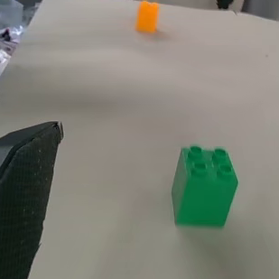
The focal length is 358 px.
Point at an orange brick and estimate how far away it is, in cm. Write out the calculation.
Position in the image: (147, 15)
Edge pixels: (136, 16), (158, 18)
Size in the image = sqrt((158 - 136)**2 + (18 - 16)**2) = 22 px
Actual size ~ 3.6 cm
Distance from the camera = focal length * actual size / size in the image = 358 * 3.6 / 22 = 58.6 cm
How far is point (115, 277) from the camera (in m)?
0.181
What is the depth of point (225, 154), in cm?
22.8
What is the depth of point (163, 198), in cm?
24.0
